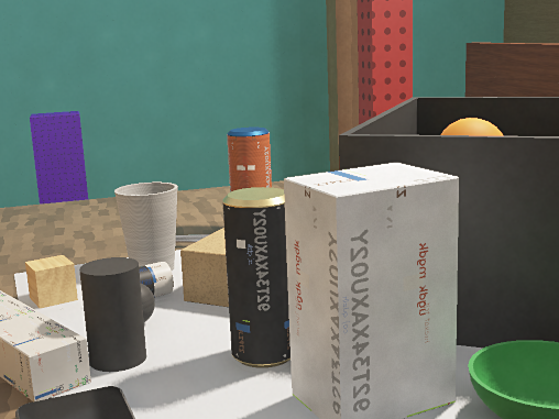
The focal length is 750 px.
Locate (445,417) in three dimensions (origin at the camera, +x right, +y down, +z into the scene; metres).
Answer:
(0.110, 0.138, 0.502)

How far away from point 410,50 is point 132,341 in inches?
68.18

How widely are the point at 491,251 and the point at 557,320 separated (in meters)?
0.072

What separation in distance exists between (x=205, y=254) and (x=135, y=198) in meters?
0.121

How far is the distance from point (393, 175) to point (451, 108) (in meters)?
0.392

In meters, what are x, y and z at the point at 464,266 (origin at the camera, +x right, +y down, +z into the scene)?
(0.146, 0.045, 0.595)

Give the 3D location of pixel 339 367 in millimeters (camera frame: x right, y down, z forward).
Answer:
(37, 99, 469)

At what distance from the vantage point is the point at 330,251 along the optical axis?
458 millimetres

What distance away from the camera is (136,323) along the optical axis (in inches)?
23.25

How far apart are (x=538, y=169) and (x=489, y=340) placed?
14.3cm

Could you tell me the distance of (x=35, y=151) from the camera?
2222mm

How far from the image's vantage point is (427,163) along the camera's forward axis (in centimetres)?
58.6

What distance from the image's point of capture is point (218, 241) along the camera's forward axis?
745 millimetres

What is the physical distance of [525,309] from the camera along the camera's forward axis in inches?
23.06

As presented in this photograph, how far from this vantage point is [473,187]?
0.577 meters

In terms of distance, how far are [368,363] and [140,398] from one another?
17.4 centimetres

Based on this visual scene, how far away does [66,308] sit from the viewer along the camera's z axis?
0.728 metres

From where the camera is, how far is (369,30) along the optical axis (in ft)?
6.984
